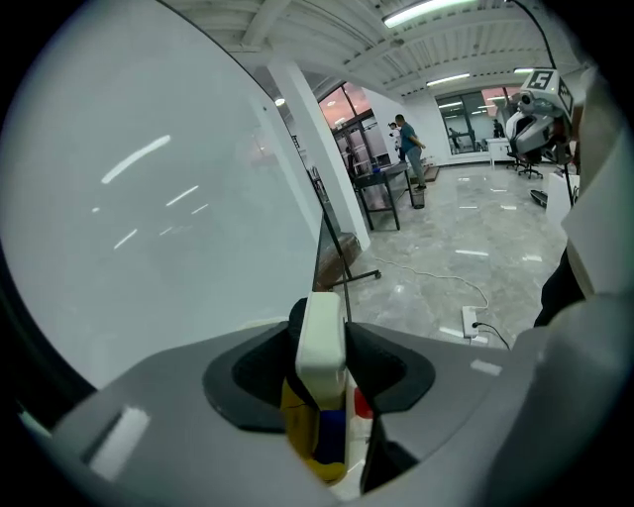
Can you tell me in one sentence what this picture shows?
A fisheye view from a gripper holding a pale, rounded block next to a big whiteboard, with people and tables farther back in a bright room.
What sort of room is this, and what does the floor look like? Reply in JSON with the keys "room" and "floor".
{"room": "large indoor workspace", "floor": "shiny light grey tiles"}
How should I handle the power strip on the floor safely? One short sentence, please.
Keep it dry and move it gently without tugging on its cords.
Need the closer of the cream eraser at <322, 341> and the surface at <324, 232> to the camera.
cream eraser at <322, 341>
